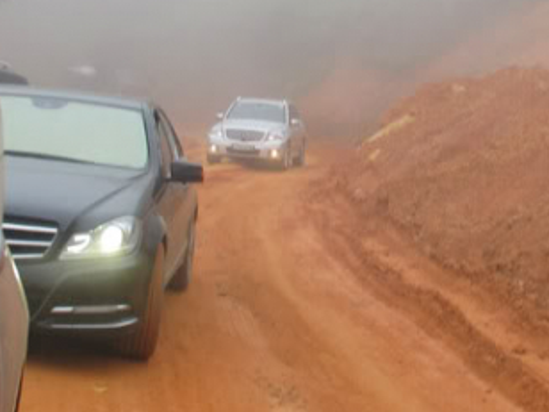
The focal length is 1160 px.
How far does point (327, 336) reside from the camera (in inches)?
345

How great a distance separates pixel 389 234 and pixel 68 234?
7.59 meters

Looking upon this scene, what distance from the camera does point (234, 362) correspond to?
7749 millimetres

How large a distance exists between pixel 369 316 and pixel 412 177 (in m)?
7.20

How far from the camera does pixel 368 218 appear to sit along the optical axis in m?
15.6

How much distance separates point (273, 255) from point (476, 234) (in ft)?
7.21

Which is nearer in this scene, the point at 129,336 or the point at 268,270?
the point at 129,336

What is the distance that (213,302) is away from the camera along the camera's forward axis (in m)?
9.75

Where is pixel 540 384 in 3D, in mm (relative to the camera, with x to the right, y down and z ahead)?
(1748, 1173, 7472)

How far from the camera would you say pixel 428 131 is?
21.1 metres

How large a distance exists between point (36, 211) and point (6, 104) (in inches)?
76.7

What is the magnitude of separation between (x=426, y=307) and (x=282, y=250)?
3.24m

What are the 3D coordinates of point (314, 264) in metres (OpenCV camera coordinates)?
(0.42, 0.61, 12.08)

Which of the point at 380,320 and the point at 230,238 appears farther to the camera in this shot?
the point at 230,238

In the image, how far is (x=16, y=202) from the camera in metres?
7.04

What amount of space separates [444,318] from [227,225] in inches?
223

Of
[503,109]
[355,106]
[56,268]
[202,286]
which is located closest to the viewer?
[56,268]

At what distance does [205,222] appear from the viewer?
49.4ft

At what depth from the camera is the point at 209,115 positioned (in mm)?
43484

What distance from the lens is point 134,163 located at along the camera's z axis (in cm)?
835

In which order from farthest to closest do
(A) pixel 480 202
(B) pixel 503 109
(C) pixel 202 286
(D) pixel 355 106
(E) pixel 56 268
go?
(D) pixel 355 106 → (B) pixel 503 109 → (A) pixel 480 202 → (C) pixel 202 286 → (E) pixel 56 268

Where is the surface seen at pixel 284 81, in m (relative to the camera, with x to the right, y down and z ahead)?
(0.49, -5.92, 54.95)

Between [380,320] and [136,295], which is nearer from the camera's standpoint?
[136,295]
